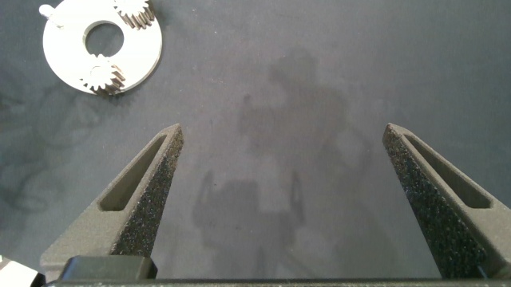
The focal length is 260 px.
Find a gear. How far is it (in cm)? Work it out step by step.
Location: (130, 13)
Edges: (119, 14), (153, 14)
Size in the image = 153 − 119 = 34 px
Physical size ≈ 3.8 cm
Distance = focal length × physical size ÷ size in the image = 260 × 3.8 ÷ 34 = 29.1 cm
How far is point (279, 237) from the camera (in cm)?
31.3
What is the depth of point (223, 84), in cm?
33.0
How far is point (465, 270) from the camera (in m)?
0.074
